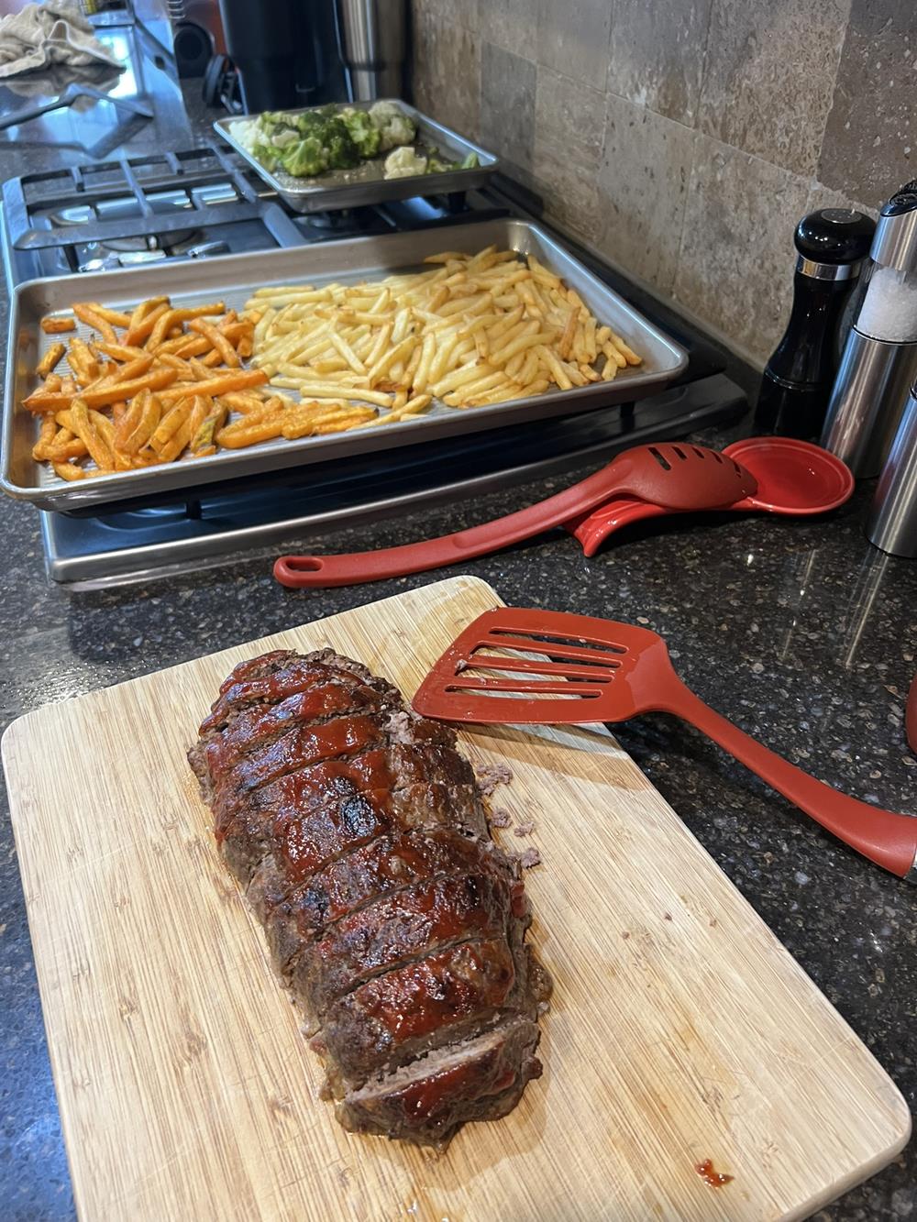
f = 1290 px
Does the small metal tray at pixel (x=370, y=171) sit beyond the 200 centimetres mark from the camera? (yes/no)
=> No.
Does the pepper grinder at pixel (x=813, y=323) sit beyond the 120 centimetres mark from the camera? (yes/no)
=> No.
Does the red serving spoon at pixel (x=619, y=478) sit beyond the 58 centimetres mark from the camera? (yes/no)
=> Yes.
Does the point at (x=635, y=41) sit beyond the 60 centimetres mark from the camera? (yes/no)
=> Yes.
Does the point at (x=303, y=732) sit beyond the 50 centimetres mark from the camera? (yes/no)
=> Yes.
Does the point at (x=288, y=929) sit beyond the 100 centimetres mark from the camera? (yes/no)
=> No.
